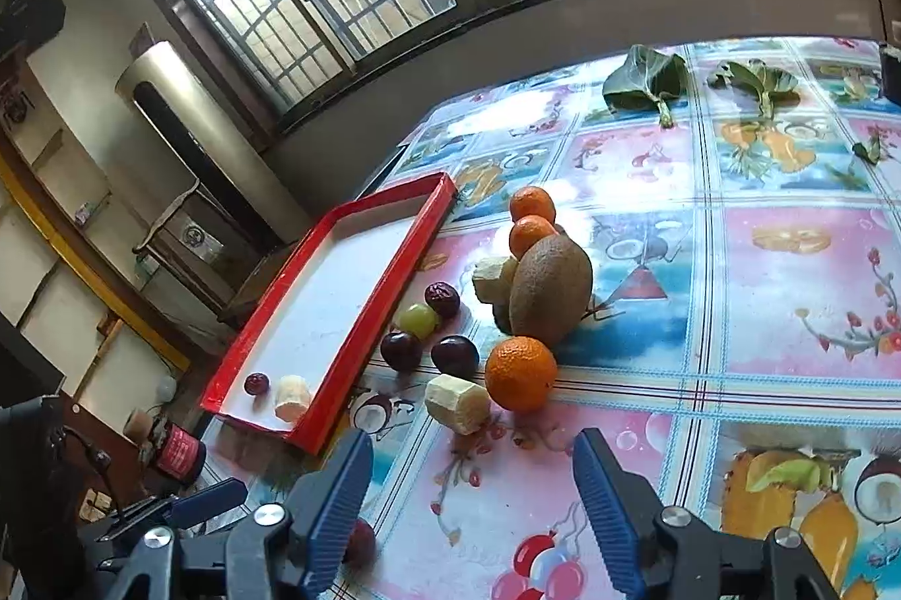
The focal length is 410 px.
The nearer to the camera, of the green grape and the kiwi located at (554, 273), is the kiwi.
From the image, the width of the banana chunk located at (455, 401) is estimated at 34 mm.
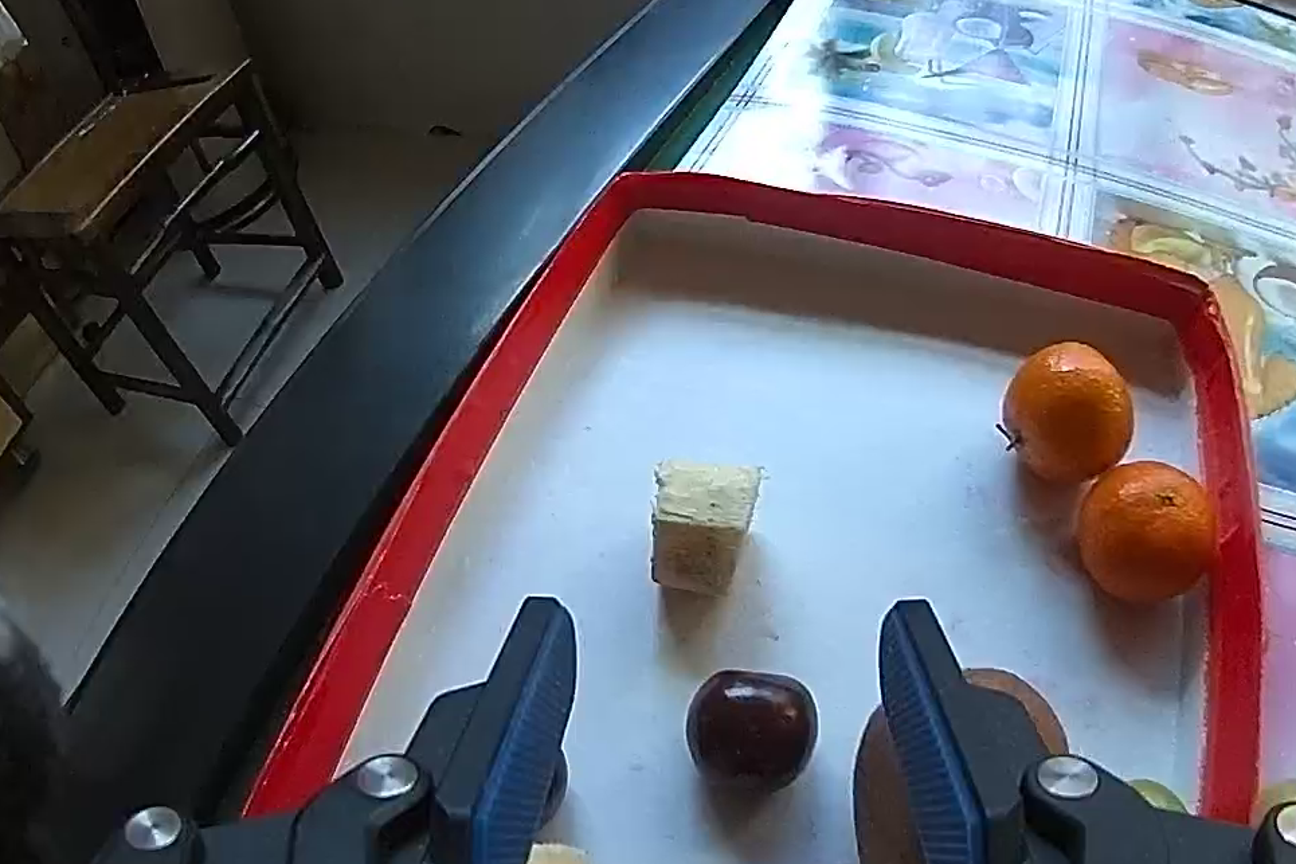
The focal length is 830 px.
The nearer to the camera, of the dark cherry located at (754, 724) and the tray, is the dark cherry.
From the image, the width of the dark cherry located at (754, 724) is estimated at 26 mm.
